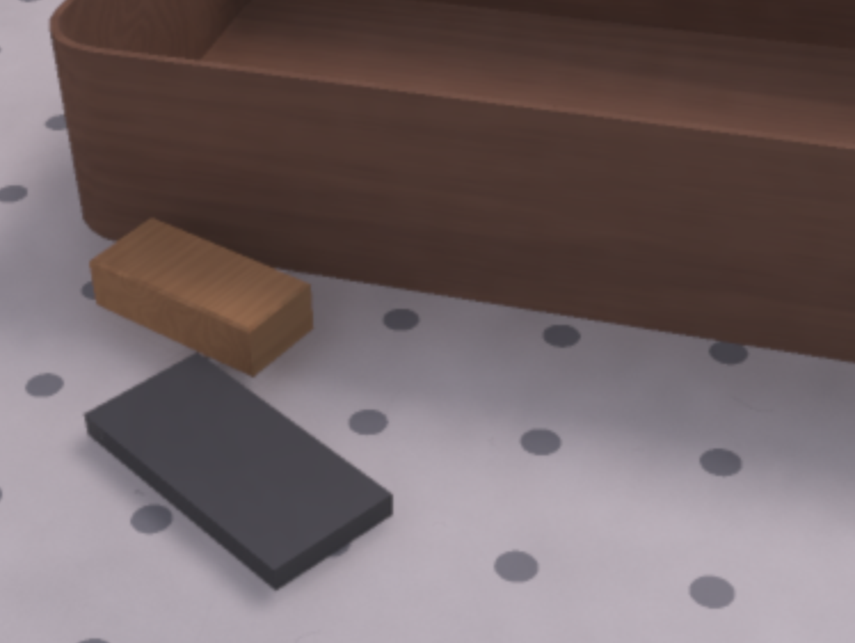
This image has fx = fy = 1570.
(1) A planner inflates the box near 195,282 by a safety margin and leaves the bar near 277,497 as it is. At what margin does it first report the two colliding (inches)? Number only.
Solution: 0.2
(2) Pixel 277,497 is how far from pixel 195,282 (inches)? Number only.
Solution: 2.7
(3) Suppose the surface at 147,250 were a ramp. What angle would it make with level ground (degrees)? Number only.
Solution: 0
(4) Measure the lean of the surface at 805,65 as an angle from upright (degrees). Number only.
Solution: 90
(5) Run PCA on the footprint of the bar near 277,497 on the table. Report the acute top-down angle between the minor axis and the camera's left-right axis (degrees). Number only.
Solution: 44
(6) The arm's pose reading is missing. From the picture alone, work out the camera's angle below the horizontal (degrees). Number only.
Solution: 37
